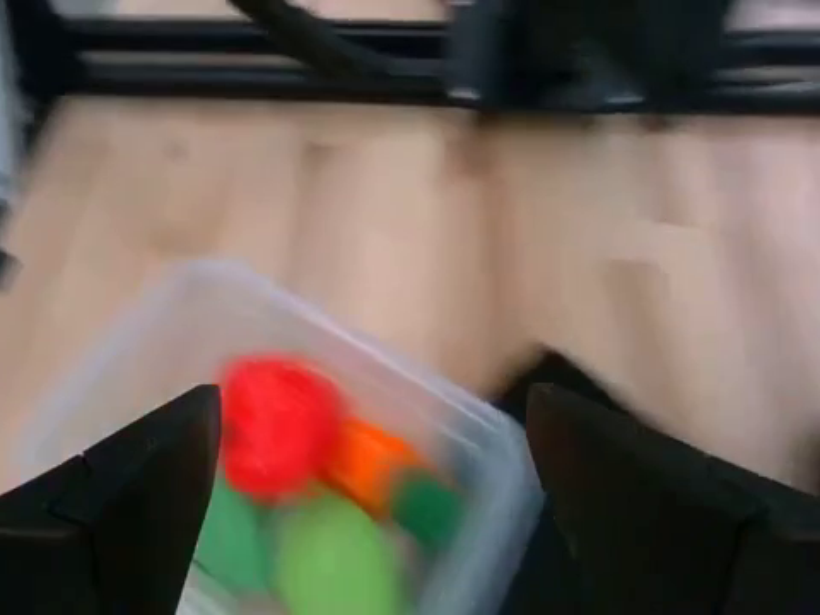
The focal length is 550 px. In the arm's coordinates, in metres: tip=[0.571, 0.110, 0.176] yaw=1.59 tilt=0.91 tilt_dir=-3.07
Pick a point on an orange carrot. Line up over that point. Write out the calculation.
Orange carrot: pixel (369, 460)
Spot straight below the gripper: (379, 529)
Error right in the image ≈ -0.002 m
Error up in the image ≈ 0.028 m
Image right, in the arm's axes = (cos(yaw), sin(yaw)) = (cos(1.59), sin(1.59)) = (-0.019, 1.000)
Image up, in the arm's axes = (-sin(yaw), cos(yaw)) = (-1.000, -0.019)
Move = error right · image right + error up · image up = -0.002 · (-0.019, 1.000) + 0.028 · (-1.000, -0.019) = (-0.028, -0.003) m
New position = tip + move = (0.571, 0.110) + (-0.028, -0.003) = (0.543, 0.107) m
Distance to move = √((-0.028)² + (-0.003)²) = 0.028 m
Lined up already (within 0.02 m)? 0.028 ≥ 0.02, so no
